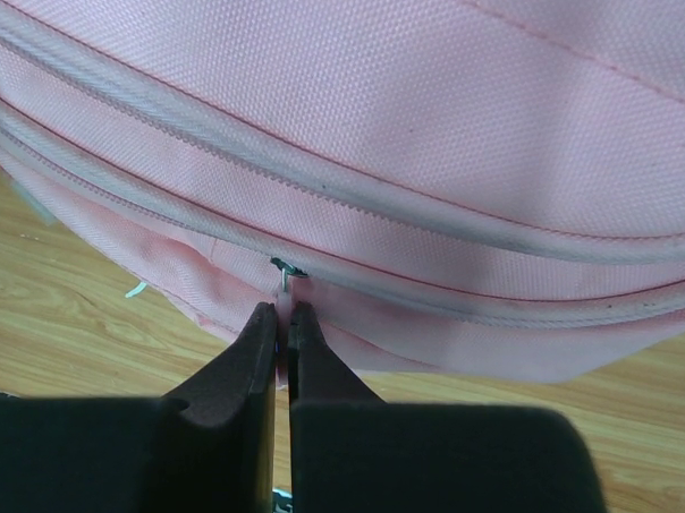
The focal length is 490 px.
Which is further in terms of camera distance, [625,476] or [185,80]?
[625,476]

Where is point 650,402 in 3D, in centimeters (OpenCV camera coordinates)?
(13.9, 6.6, 23.1)

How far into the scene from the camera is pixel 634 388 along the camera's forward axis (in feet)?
0.756

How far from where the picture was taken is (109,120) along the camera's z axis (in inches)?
4.39

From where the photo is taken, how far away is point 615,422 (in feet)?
0.777

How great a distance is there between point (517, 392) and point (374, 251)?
6.06 inches

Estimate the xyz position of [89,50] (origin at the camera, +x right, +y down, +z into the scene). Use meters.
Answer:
(-0.051, -0.042, 0.094)

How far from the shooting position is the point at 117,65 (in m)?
0.094

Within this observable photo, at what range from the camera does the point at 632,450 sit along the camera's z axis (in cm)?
23.9

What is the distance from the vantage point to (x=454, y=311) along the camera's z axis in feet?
0.432

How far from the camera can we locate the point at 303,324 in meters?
0.122

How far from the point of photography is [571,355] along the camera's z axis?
0.146 meters

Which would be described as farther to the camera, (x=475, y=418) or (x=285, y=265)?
(x=285, y=265)

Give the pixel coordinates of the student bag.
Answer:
(513, 120)

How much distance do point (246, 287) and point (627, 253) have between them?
0.100m

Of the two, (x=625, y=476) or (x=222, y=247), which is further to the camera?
(x=625, y=476)

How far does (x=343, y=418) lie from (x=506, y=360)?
5.10 inches

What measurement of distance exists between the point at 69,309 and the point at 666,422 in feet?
1.046
